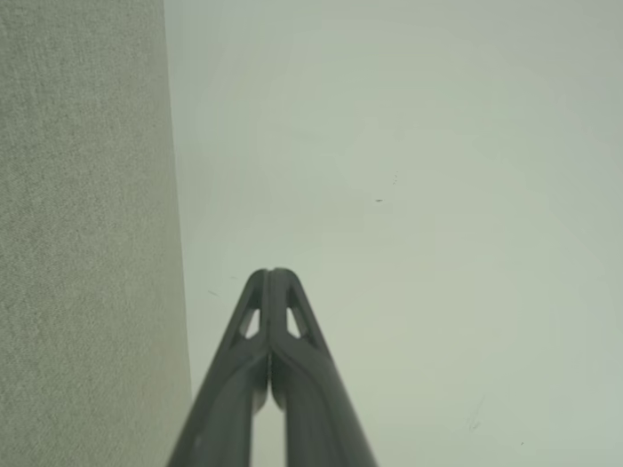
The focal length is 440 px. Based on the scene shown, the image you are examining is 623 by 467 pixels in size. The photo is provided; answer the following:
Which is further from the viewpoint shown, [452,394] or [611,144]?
[452,394]

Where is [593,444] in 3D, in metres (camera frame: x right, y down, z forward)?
(0.478, 0.360, 0.772)

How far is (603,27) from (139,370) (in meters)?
0.569

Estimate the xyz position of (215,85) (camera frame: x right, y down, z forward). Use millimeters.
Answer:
(-118, -181, 521)

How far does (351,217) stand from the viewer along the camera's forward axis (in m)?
0.605

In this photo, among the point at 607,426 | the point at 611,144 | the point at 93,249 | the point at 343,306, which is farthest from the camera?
the point at 607,426

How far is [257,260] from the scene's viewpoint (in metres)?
0.639

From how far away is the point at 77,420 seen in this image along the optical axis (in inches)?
8.32

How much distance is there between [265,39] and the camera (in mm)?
500

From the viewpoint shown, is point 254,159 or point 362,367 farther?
point 362,367

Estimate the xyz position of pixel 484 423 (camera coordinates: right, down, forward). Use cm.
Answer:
(29.0, 32.3, 75.9)

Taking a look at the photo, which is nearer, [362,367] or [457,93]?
[457,93]

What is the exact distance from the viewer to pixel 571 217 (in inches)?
23.11

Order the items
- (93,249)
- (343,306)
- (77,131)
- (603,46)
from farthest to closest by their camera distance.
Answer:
(343,306)
(603,46)
(93,249)
(77,131)

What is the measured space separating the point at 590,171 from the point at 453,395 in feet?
1.296

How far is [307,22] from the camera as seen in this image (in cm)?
49.3

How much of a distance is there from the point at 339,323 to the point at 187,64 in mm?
431

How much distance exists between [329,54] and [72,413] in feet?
1.474

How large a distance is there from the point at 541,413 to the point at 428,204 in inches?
16.81

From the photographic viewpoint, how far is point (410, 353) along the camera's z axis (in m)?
0.699

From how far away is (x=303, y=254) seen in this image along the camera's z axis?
63.4cm

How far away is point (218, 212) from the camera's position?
23.78 inches

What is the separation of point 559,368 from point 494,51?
0.485 metres
